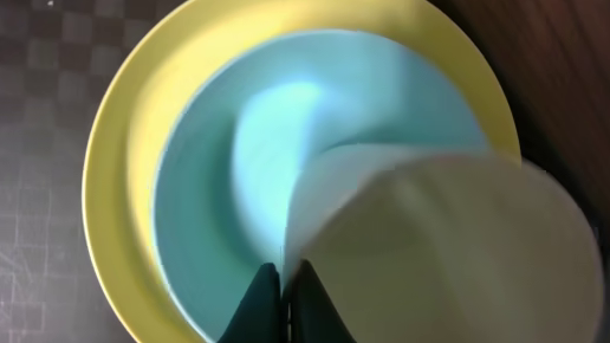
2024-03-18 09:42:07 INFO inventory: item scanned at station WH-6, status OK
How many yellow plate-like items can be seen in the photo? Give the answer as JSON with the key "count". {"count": 1}
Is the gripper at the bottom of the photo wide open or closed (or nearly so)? Closed or nearly closed
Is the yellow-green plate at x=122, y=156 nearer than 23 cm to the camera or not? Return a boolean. True
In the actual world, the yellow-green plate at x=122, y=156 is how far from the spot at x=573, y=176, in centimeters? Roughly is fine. 23 cm or so.
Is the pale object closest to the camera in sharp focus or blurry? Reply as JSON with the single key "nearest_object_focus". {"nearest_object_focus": "blurry"}
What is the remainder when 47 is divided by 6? The remainder is 5
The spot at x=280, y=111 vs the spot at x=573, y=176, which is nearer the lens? The spot at x=280, y=111 is closer to the camera.
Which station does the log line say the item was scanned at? The item was scanned at station WH-6.
